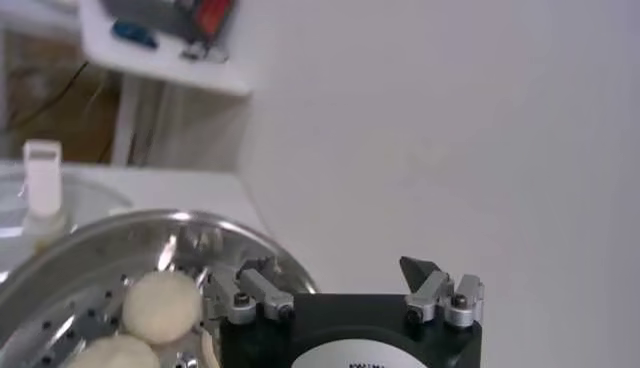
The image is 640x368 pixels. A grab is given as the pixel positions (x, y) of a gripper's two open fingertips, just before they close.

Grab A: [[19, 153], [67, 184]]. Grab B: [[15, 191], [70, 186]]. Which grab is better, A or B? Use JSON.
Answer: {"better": "A", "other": "slips"}

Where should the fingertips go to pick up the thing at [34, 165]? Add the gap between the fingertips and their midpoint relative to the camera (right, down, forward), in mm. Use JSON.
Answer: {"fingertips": [[15, 174], [69, 174]], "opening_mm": 60, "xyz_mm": [-413, -20, 484]}

